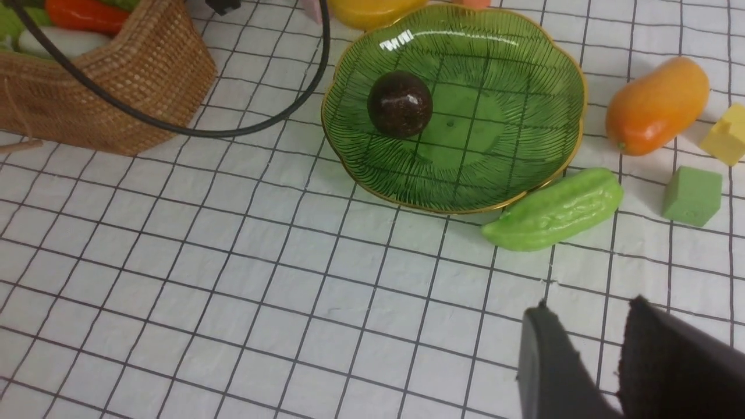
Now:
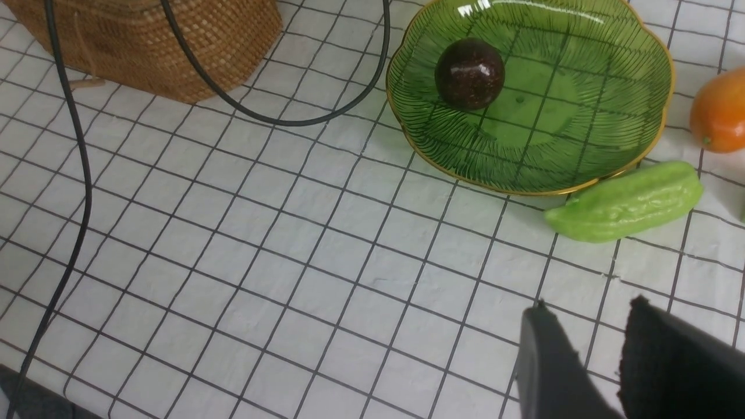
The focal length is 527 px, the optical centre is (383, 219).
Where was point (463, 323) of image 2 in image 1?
[417, 342]
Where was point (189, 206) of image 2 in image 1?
[138, 258]
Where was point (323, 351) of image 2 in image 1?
[284, 387]
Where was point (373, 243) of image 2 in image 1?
[325, 274]
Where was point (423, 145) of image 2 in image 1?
[363, 175]
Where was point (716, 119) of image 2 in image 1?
[627, 125]
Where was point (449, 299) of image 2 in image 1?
[402, 320]
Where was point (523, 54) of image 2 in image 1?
[449, 80]
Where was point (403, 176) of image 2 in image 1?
[347, 206]
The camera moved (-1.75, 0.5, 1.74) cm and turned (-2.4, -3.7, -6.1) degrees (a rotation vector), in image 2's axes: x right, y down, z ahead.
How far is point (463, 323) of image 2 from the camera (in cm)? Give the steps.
Match in image 1: (417, 342)
Lens distortion: small
With the camera's turn undone = (417, 342) rotated by (2.4, 3.7, 6.1) degrees = (439, 324)
Parallax in x = 439 − 463 = -24 px
Pixels from centre = 439 − 383 = 56 px
Depth = (focal length × move right − pixels from centre × move ahead) ÷ parallax = (527 × (-1.75) − 56 × 1.74) ÷ (-24) = (-922.25 − 97.44) ÷ (-24) = -1019.69 ÷ (-24) = 42.5 cm
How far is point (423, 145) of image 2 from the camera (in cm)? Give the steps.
Match in image 1: (363, 175)
Lens distortion: small
With the camera's turn undone = (363, 175) rotated by (2.4, 3.7, 6.1) degrees = (403, 153)
Parallax in x = 403 − 423 = -20 px
Pixels from centre = 403 − 383 = 20 px
Depth = (focal length × move right − pixels from centre × move ahead) ÷ parallax = (527 × (-1.75) − 20 × 1.74) ÷ (-20) = (-922.25 − 34.8) ÷ (-20) = -957.05 ÷ (-20) = 47.9 cm
